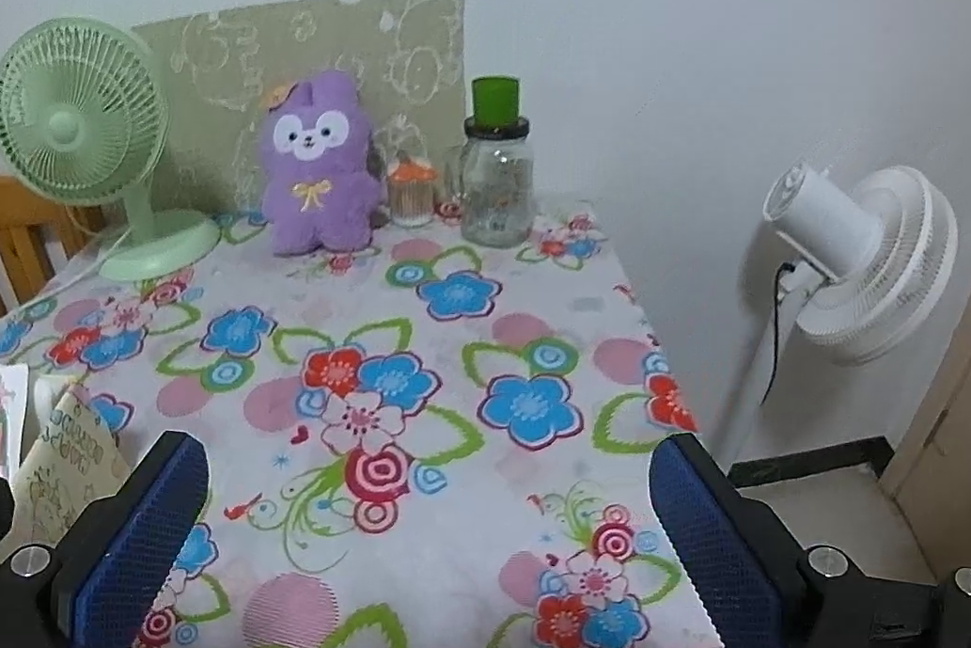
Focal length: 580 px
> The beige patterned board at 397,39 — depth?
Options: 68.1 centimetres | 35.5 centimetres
68.1 centimetres
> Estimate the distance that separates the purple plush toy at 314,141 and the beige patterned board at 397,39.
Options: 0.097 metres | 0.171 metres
0.171 metres
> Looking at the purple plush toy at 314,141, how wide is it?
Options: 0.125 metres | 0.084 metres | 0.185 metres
0.125 metres
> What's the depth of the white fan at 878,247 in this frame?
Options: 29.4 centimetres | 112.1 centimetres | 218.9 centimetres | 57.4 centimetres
57.4 centimetres
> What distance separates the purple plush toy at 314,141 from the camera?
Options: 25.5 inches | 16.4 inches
25.5 inches
